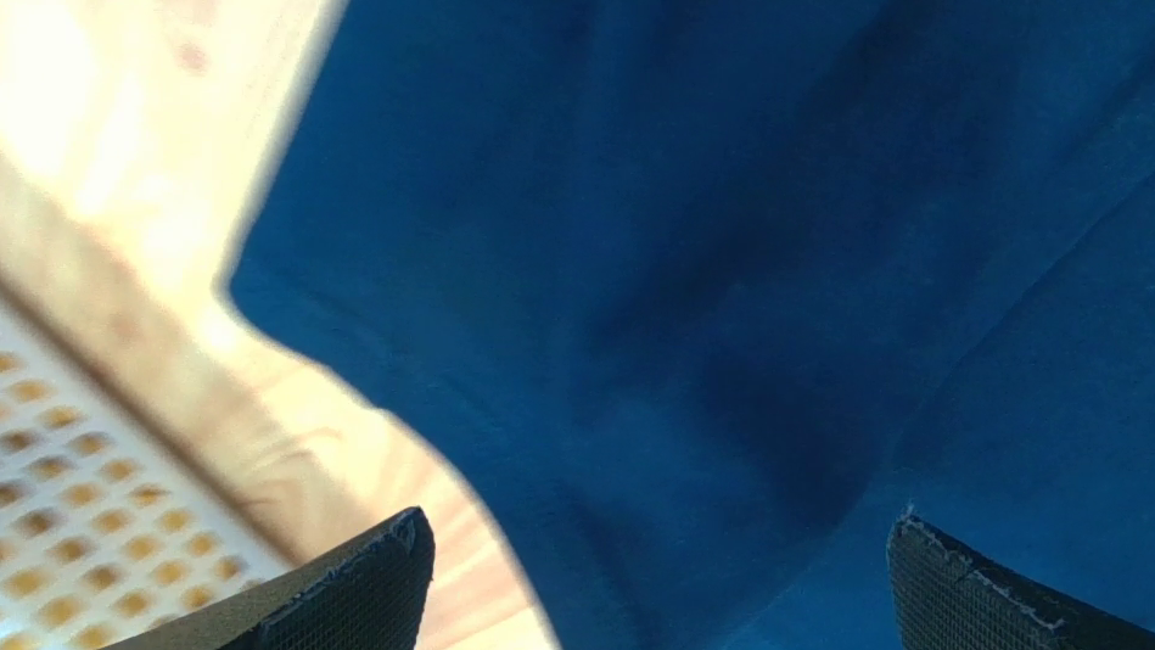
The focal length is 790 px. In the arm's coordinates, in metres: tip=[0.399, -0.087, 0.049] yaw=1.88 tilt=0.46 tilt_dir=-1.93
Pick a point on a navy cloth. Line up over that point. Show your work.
Navy cloth: at (788, 257)
Going straight down, the gripper lands at: (713, 440)
Error right in the image ≈ 0.013 m
Error up in the image ≈ 0.045 m
Image right, in the arm's axes = (cos(yaw), sin(yaw)) = (cos(1.88), sin(1.88)) = (-0.304, 0.953)
Image up, in the arm's axes = (-sin(yaw), cos(yaw)) = (-0.953, -0.304)
Move = error right × image right + error up × image up = 0.013 × (-0.304, 0.953) + 0.045 × (-0.953, -0.304) = (-0.047, -0.001) m
Goal = tip + move = (0.399, -0.087) + (-0.047, -0.001) = (0.352, -0.088) m
Distance to move = √((-0.047)² + (-0.001)²) = 0.047 m
Lined up already (within 0.02 m)? 0.047 ≥ 0.02, so no
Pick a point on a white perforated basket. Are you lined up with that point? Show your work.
White perforated basket: at (51, 541)
Going straight down, the gripper lands at: (713, 440)
Error right in the image ≈ -0.162 m
Error up in the image ≈ -0.041 m
Image right, in the arm's axes = (cos(yaw), sin(yaw)) = (cos(1.88), sin(1.88)) = (-0.304, 0.953)
Image up, in the arm's axes = (-sin(yaw), cos(yaw)) = (-0.953, -0.304)
Move = error right × image right + error up × image up = -0.162 × (-0.304, 0.953) + (-0.041) × (-0.953, -0.304) = (0.088, -0.142) m
Goal = tip + move = (0.399, -0.087) + (0.088, -0.142) = (0.487, -0.229) m
Distance to move = √(0.088² + (-0.142)²) = 0.167 m
Lined up (within 0.02 m)? 0.167 ≥ 0.02, so no
